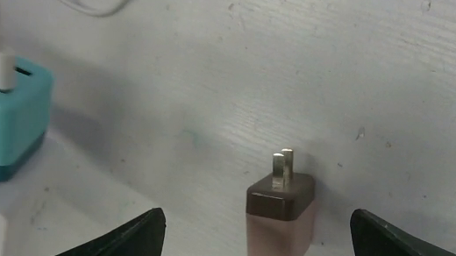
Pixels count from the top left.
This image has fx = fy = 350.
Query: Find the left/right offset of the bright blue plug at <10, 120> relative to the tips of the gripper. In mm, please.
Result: left: 100 mm
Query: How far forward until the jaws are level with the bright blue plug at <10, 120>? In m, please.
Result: 0.024 m
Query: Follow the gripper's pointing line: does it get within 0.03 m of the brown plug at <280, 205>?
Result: yes
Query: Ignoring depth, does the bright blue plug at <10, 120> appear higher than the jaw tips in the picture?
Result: yes
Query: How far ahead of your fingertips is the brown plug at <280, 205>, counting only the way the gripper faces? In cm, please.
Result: 1.2 cm
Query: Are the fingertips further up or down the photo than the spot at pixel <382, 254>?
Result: up
